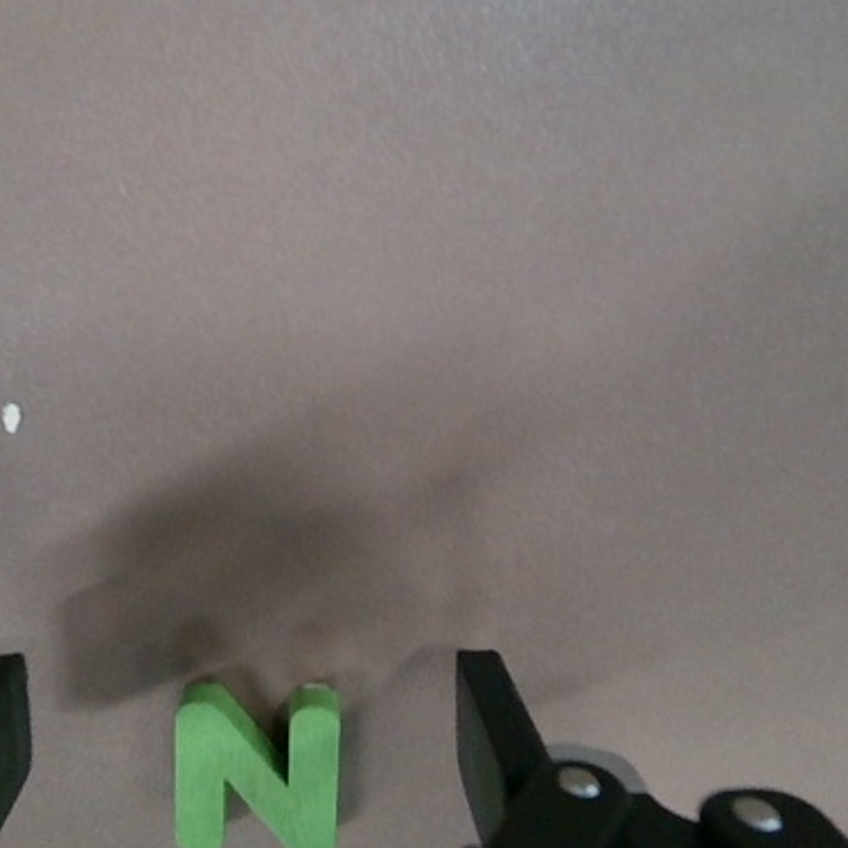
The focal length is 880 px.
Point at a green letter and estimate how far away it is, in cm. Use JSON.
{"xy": [219, 747], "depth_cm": 15.6}
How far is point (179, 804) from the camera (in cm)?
15.8
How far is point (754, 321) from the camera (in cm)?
14.7
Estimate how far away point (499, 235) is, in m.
0.146
